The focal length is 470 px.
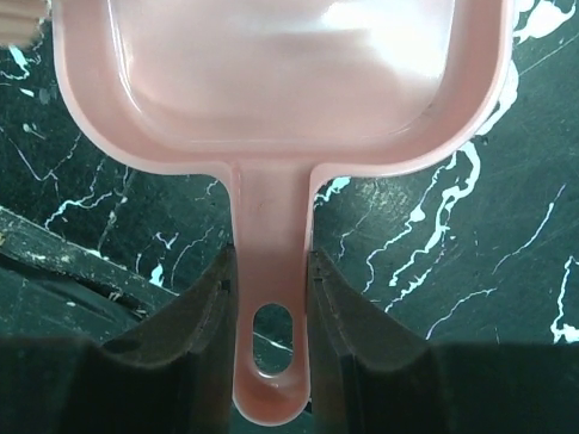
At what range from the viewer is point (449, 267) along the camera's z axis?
23.6cm

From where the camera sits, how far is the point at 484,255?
233 mm

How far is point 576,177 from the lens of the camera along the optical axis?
215 millimetres

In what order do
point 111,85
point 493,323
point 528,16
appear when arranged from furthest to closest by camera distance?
point 493,323, point 528,16, point 111,85

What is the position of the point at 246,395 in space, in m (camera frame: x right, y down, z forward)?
(-0.013, 0.055, 0.147)

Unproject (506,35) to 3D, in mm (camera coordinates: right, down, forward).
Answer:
(62, -52, 132)

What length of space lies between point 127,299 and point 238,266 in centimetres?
14.1

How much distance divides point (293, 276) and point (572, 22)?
0.156 metres

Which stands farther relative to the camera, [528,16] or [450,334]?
[450,334]

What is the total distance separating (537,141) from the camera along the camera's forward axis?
0.209 m

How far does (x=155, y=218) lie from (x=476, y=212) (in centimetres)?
15.6

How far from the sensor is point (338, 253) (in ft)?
0.773

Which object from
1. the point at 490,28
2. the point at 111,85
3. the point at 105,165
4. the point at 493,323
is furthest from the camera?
the point at 493,323

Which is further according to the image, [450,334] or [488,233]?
[450,334]

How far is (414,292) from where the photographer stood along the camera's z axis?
0.243 meters

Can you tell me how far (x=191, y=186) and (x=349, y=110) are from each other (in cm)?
9.4

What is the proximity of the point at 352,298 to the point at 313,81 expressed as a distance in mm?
88

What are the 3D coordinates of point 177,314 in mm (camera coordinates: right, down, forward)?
(-22, 19, 92)

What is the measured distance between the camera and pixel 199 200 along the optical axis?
227 mm

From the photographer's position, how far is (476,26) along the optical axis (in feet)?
0.478

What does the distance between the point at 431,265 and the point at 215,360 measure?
173 mm

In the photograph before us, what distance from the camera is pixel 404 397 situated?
47mm

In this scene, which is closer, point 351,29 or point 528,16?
point 351,29
